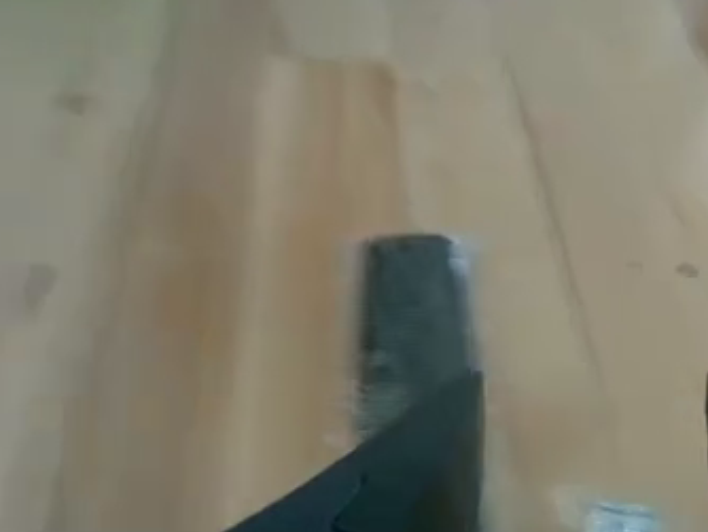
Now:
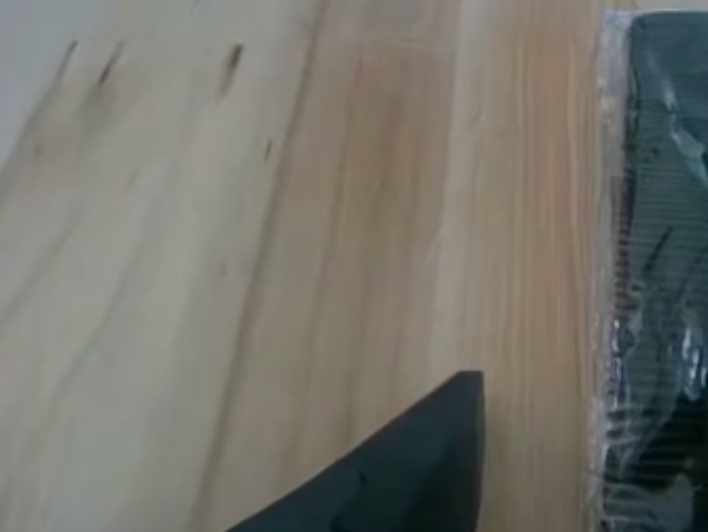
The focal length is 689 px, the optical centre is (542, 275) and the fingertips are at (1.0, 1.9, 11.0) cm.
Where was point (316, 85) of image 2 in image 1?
[125, 295]
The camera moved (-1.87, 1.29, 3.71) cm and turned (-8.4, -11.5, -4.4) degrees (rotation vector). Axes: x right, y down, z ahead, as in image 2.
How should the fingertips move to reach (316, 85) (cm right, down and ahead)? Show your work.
Same point in image 1: (125, 295)
Lens distortion: small
Without the rotation = (125, 295) rotated by (8.4, 11.5, 4.4) degrees = (296, 172)
Disparity in y = 172 - 85 = 87 px
Pixels from centre = 172 - 275 = -103 px
Depth = (focal length · move down - pixels from centre · move ahead) / disparity = (689 · 1.29 - (-103) · 3.71) / 87 = (888.81 - (-382.13)) / 87 = 1270.94 / 87 = 14.6 cm
Right of the camera = (x - centre x) · depth / focal length = (316 - 542) · 14.6 / 689 = -4.8 cm
Down from the camera = (y - centre y) · depth / focal length = (85 - 275) · 14.6 / 689 = -4.0 cm
Offset = (right, down, depth) - fingertips = (-4.8, -4.0, 14.6) - (1.0, 1.9, 11.0) = (-5.8, -5.9, 3.6) cm
If I closed now, would that point be between the fingertips? no
